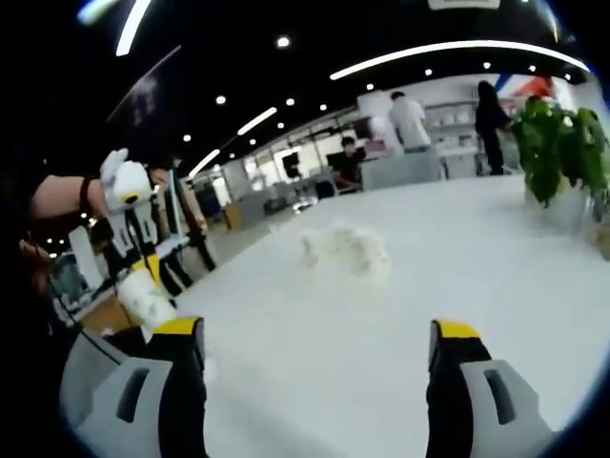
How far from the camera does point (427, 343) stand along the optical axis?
0.628 ft

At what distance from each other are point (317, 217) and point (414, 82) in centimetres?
491.8

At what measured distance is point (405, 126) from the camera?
195.9 centimetres

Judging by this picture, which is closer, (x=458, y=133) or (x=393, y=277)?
(x=393, y=277)

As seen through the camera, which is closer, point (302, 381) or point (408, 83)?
point (302, 381)

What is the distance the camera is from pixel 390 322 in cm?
25.1

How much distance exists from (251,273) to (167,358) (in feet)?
1.694

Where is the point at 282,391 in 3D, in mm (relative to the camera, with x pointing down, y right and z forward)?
(194, -40, 188)

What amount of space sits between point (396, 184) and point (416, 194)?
257 millimetres

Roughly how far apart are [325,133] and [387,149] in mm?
3302

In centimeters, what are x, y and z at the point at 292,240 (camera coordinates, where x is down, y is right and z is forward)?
(3.1, -8.4, 72.6)

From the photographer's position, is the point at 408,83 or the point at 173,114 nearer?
the point at 173,114

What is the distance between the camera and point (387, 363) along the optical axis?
190mm

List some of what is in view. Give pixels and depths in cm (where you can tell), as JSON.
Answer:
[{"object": "tabletop", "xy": [457, 277], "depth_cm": 27.4}, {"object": "green potted plant", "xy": [558, 153]}]

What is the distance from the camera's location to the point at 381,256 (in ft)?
1.234

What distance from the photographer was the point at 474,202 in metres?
0.516

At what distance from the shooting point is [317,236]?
1.512 feet

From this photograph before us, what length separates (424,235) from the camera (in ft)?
1.479
